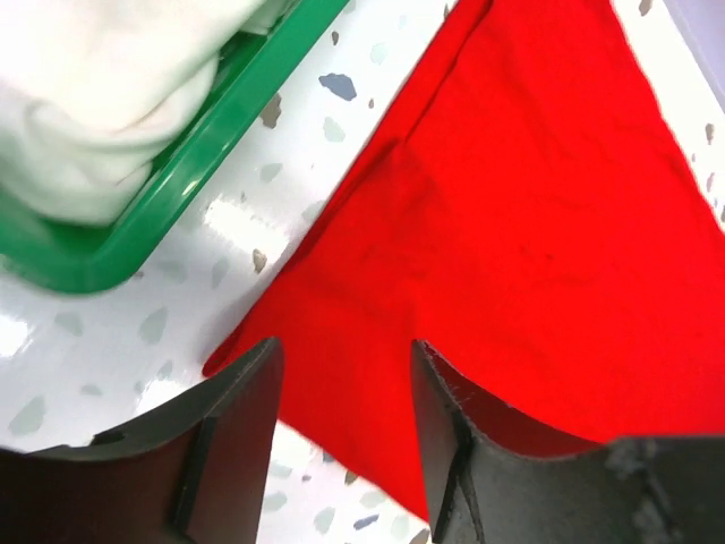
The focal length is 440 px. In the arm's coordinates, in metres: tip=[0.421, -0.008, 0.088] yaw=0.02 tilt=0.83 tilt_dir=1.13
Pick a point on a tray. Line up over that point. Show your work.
Tray: at (61, 257)
Spot straight below the gripper: (282, 308)
Offset right in the picture ≈ -0.080 m
Offset up in the picture ≈ 0.032 m
Picture right, in the arm's axes = (cos(yaw), sin(yaw)) = (cos(0.02), sin(0.02)) = (1.000, 0.020)
Picture up, in the arm's axes = (-sin(yaw), cos(yaw)) = (-0.020, 1.000)
Move = offset right × picture right + offset up × picture up = -0.080 × (1.000, 0.020) + 0.032 × (-0.020, 1.000) = (-0.081, 0.030) m
Target = tip + move = (0.421, -0.008) + (-0.081, 0.030) = (0.340, 0.022) m
Distance to move = √((-0.081)² + 0.030²) = 0.086 m
Lined up before moving (within 0.02 m)? 0.086 ≥ 0.02, so no
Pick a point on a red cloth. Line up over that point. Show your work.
Red cloth: at (519, 223)
Spot straight below the gripper: (282, 308)
Offset right in the picture ≈ 0.153 m
Offset up in the picture ≈ 0.042 m
Picture right, in the arm's axes = (cos(yaw), sin(yaw)) = (cos(0.02), sin(0.02)) = (1.000, 0.020)
Picture up, in the arm's axes = (-sin(yaw), cos(yaw)) = (-0.020, 1.000)
Move = offset right × picture right + offset up × picture up = 0.153 × (1.000, 0.020) + 0.042 × (-0.020, 1.000) = (0.152, 0.045) m
Target = tip + move = (0.421, -0.008) + (0.152, 0.045) = (0.573, 0.037) m
Distance to move = √(0.152² + 0.045²) = 0.159 m
Lined up before moving (within 0.02 m)? 0.159 ≥ 0.02, so no
